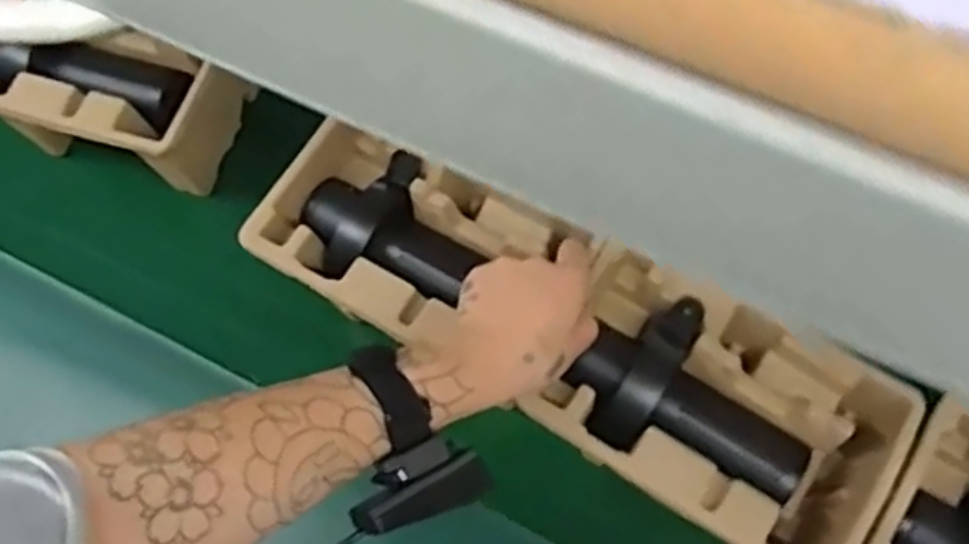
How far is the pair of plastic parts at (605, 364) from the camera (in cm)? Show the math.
Edge pixels: (307, 198), (810, 454)
Real span ≈ 39.1 cm
Span in the image = √((810 − 307)² + (454 − 198)²) = 564 px
Focal length ≈ 890 px
Distance = focal length × real span ÷ span in the image = 890 × 39.1 ÷ 564 = 61.7 cm
